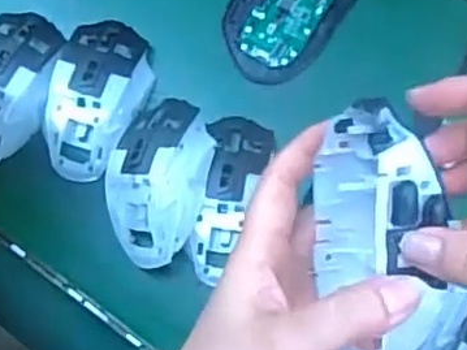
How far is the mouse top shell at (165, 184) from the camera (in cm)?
50.9
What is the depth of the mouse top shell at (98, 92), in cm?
54.0
